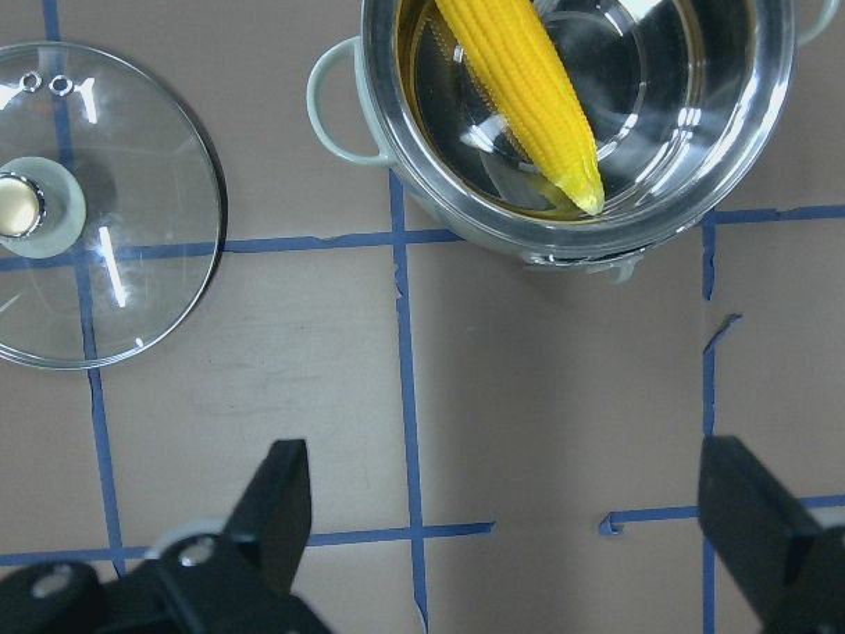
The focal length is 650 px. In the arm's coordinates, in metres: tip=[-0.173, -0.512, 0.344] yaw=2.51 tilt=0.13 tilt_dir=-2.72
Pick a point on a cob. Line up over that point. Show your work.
Cob: at (482, 2)
Where the gripper would land: (454, 304)
Gap right in the picture ≈ 0.016 m
Gap up in the picture ≈ 0.194 m
Picture right, in the arm's axes = (cos(yaw), sin(yaw)) = (cos(2.51), sin(2.51)) = (-0.807, 0.590)
Picture up, in the arm's axes = (-sin(yaw), cos(yaw)) = (-0.590, -0.807)
Move = gap right × picture right + gap up × picture up = 0.016 × (-0.807, 0.590) + 0.194 × (-0.590, -0.807) = (-0.127, -0.147) m
Goal = tip + move = (-0.173, -0.512) + (-0.127, -0.147) = (-0.300, -0.659) m
Distance to move = √((-0.127)² + (-0.147)²) = 0.194 m
Lined up already (within 0.02 m)? 0.194 ≥ 0.02, so no
